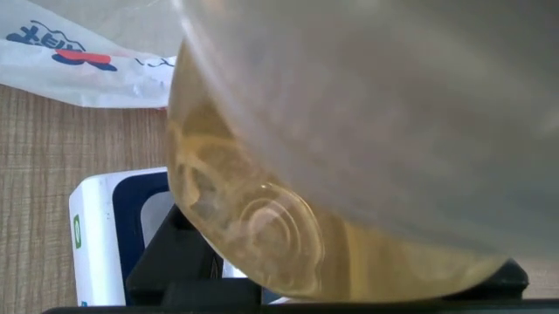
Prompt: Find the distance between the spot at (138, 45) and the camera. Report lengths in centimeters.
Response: Estimated at 22.2 cm.

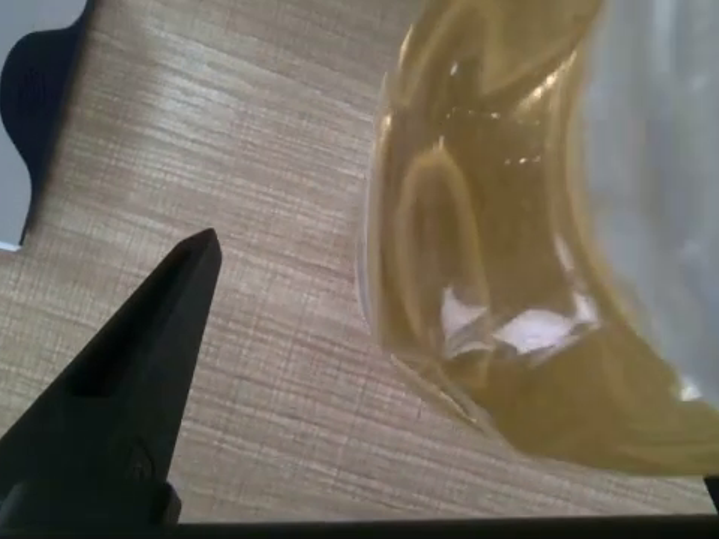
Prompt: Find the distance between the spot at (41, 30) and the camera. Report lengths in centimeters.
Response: Estimated at 16.6 cm.

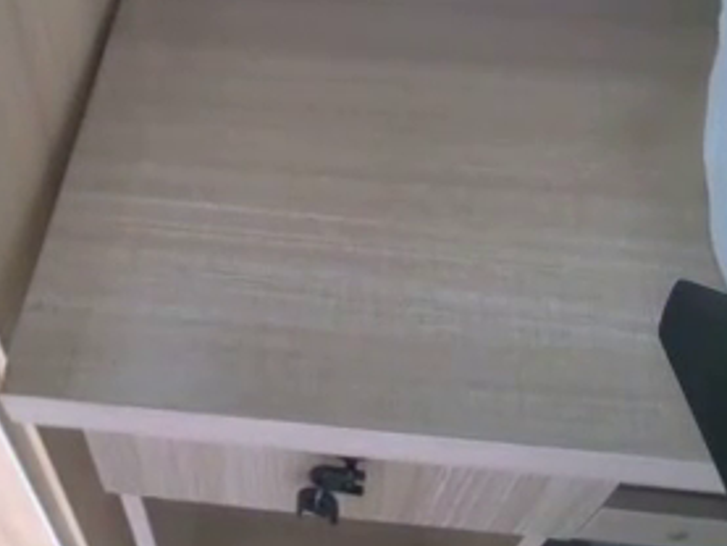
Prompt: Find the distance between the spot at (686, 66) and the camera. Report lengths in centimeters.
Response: Estimated at 58.7 cm.

